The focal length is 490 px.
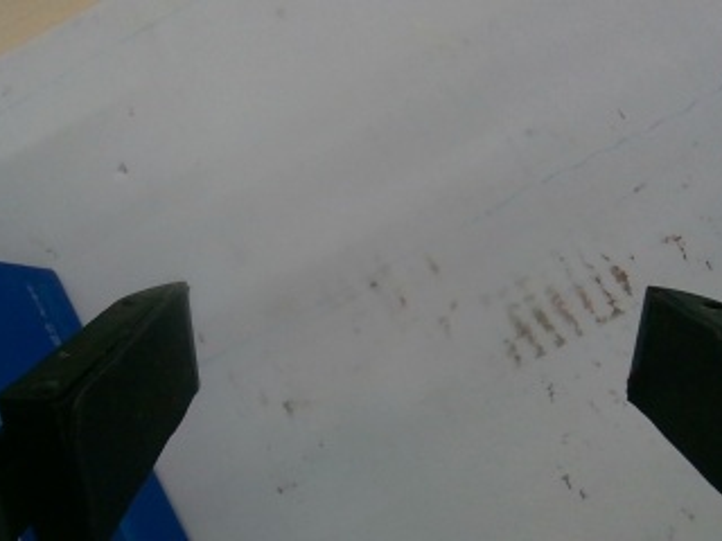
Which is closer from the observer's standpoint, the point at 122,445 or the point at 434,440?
the point at 122,445

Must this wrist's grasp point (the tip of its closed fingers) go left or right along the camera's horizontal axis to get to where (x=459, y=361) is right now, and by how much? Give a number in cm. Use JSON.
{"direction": "right", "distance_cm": 4.0}

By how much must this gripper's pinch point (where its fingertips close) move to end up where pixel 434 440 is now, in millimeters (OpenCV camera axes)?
(27, 78, 133)

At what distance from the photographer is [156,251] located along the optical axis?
0.856 feet

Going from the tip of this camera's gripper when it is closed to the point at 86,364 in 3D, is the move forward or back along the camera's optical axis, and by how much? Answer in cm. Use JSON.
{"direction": "back", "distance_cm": 4.6}

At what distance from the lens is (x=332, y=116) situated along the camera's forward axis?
260 mm

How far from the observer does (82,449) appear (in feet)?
0.204

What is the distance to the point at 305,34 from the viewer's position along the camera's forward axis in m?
0.264

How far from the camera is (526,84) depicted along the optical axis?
256mm

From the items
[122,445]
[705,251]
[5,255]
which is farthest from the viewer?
[5,255]

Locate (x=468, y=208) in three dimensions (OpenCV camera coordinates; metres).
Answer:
(0.055, -0.032, 0.253)

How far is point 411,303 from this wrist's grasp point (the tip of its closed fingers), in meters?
0.139

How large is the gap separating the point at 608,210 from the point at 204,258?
211 millimetres

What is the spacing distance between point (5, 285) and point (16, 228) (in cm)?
6.0

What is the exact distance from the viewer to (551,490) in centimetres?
24.2

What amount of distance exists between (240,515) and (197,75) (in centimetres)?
23.4

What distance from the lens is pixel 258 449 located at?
251mm

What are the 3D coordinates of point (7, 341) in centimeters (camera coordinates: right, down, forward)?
(-14.9, 3.0, 20.4)

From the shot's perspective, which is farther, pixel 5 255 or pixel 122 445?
pixel 5 255

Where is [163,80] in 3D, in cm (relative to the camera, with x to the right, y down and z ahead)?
(-10.8, -10.5, 26.7)

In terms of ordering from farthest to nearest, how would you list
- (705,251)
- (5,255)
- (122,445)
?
(5,255) > (705,251) > (122,445)

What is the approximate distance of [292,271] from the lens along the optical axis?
0.256 m

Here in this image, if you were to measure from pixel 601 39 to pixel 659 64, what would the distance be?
0.033 meters

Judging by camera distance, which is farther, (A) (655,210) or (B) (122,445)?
(A) (655,210)

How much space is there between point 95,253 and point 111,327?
0.694ft

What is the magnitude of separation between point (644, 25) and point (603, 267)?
129mm

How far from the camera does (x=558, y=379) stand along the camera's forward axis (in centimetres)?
24.5
